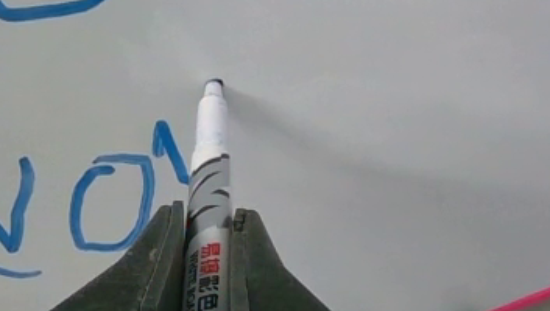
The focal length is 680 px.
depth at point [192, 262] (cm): 12.5
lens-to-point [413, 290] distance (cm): 26.4
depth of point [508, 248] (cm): 26.0
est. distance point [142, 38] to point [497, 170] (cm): 12.9
